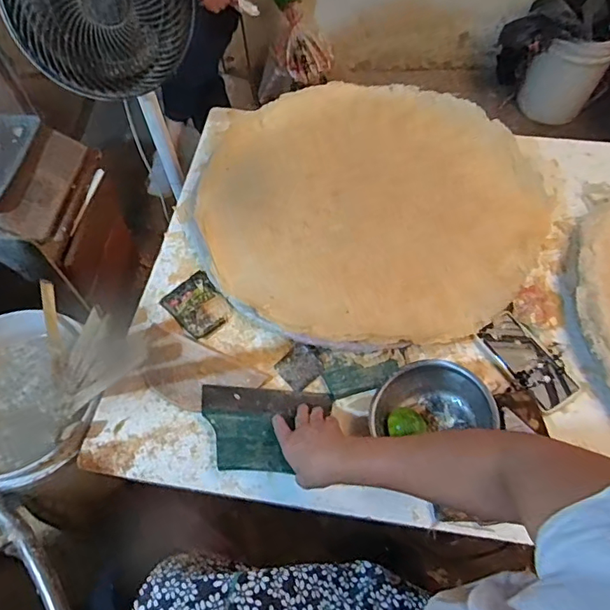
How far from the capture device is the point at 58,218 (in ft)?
3.977

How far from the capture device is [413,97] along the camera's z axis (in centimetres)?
102.0

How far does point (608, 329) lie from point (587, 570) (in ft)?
1.976

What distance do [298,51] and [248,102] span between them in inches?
17.91

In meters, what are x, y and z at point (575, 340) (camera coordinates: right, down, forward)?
(0.430, 0.056, 0.775)

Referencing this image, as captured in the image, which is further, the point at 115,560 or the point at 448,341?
the point at 115,560

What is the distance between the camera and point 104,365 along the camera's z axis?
30.57 inches

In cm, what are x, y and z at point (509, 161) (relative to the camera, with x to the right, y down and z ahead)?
(38.7, -27.2, 92.5)

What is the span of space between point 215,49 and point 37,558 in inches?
58.15

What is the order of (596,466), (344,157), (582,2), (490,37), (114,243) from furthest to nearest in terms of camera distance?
(490,37), (582,2), (114,243), (344,157), (596,466)

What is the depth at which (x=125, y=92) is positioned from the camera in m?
0.829

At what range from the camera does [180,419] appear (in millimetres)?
737

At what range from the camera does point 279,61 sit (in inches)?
75.84

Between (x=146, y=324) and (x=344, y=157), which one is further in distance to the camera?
(x=344, y=157)

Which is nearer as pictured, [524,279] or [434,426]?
[434,426]

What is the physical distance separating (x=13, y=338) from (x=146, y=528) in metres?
0.489

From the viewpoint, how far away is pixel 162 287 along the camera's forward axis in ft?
2.783

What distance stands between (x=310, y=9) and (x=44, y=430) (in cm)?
186.2

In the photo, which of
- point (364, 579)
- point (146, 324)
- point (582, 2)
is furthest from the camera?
point (582, 2)

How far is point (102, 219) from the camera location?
1418 mm

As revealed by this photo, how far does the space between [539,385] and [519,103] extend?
1.737m

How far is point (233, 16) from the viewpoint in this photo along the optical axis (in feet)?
4.955

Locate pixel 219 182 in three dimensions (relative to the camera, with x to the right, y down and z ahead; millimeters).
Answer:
(-161, -233, 928)
